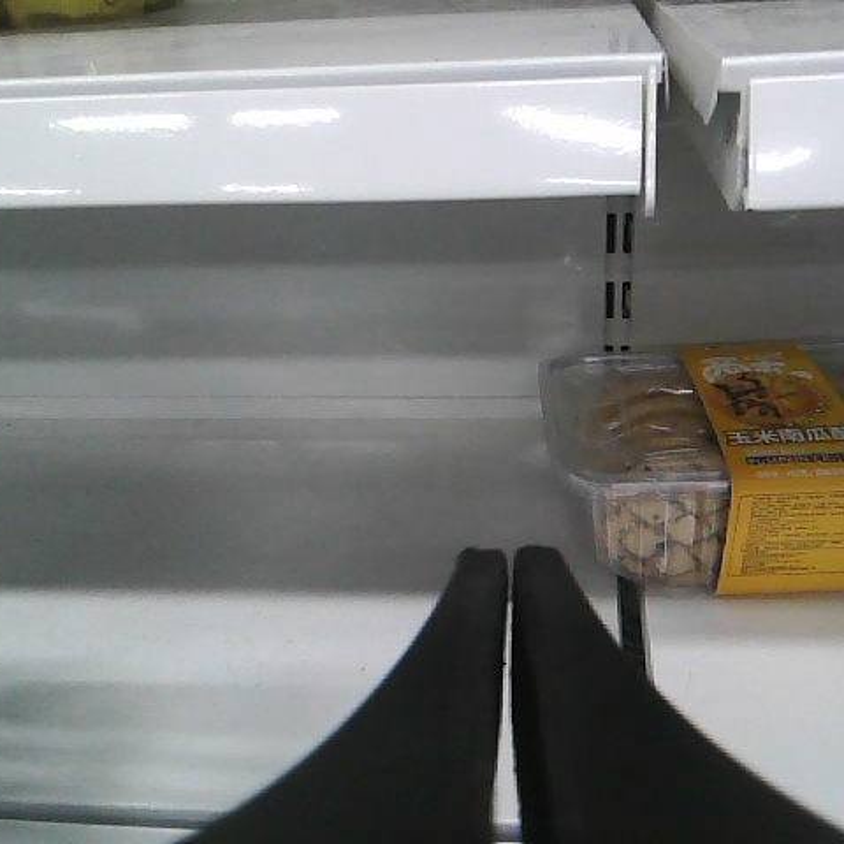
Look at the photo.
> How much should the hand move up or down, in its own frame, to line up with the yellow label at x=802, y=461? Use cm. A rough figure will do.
11cm down
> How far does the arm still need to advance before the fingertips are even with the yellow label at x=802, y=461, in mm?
266mm
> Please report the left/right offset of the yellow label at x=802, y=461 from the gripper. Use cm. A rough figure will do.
14cm to the right
